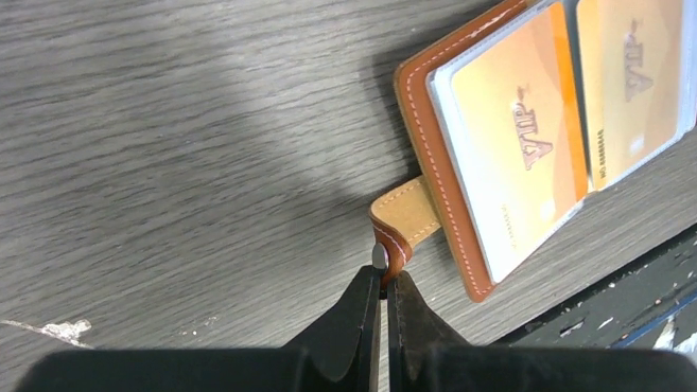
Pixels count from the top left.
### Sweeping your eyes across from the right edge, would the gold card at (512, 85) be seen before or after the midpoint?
Before

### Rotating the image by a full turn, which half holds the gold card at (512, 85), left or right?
Right

